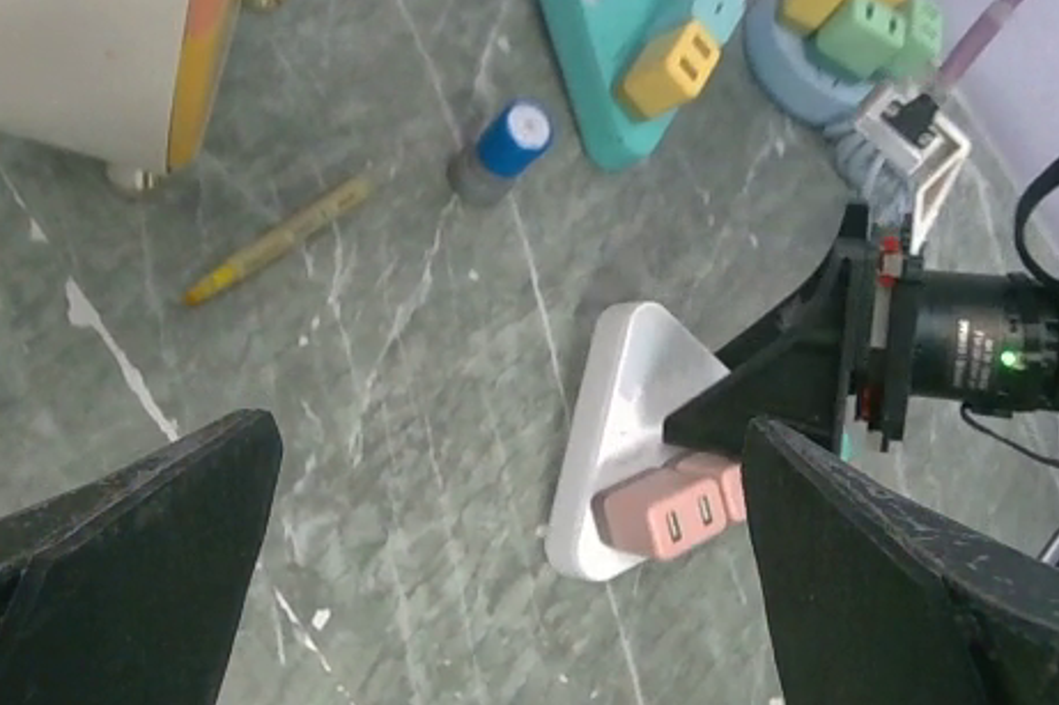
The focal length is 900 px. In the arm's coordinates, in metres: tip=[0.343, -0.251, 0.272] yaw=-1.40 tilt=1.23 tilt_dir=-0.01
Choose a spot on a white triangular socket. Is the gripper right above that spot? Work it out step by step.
White triangular socket: at (648, 368)
Spot straight below the gripper: (264, 552)
Offset right in the image ≈ 0.165 m
Offset up in the image ≈ 0.091 m
Image right, in the arm's axes = (cos(yaw), sin(yaw)) = (cos(-1.40), sin(-1.40)) = (0.170, -0.985)
Image up, in the arm's axes = (-sin(yaw), cos(yaw)) = (0.985, 0.170)
Move = offset right × image right + offset up × image up = 0.165 × (0.170, -0.985) + 0.091 × (0.985, 0.170) = (0.118, -0.147) m
New position = tip + move = (0.343, -0.251) + (0.118, -0.147) = (0.461, -0.398) m
Length of the move = √(0.118² + (-0.147)²) = 0.189 m
Lined up (within 0.02 m)? 0.189 ≥ 0.02, so no
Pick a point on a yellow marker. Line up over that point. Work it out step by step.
Yellow marker: at (348, 196)
Spot straight below the gripper: (264, 552)
Offset right in the image ≈ 0.019 m
Offset up in the image ≈ 0.164 m
Image right, in the arm's axes = (cos(yaw), sin(yaw)) = (cos(-1.40), sin(-1.40)) = (0.170, -0.985)
Image up, in the arm's axes = (-sin(yaw), cos(yaw)) = (0.985, 0.170)
Move = offset right × image right + offset up × image up = 0.019 × (0.170, -0.985) + 0.164 × (0.985, 0.170) = (0.165, 0.009) m
New position = tip + move = (0.343, -0.251) + (0.165, 0.009) = (0.508, -0.242) m
Length of the move = √(0.165² + 0.009²) = 0.165 m
Lined up to begin with (within 0.02 m)? 0.165 ≥ 0.02, so no
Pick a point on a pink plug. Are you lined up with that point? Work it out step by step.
Pink plug: at (660, 513)
Spot straight below the gripper: (264, 552)
Offset right in the image ≈ 0.155 m
Offset up in the image ≈ 0.019 m
Image right, in the arm's axes = (cos(yaw), sin(yaw)) = (cos(-1.40), sin(-1.40)) = (0.170, -0.985)
Image up, in the arm's axes = (-sin(yaw), cos(yaw)) = (0.985, 0.170)
Move = offset right × image right + offset up × image up = 0.155 × (0.170, -0.985) + 0.019 × (0.985, 0.170) = (0.045, -0.149) m
New position = tip + move = (0.343, -0.251) + (0.045, -0.149) = (0.388, -0.400) m
Length of the move = √(0.045² + (-0.149)²) = 0.156 m
Lined up (within 0.02 m)? 0.156 ≥ 0.02, so no
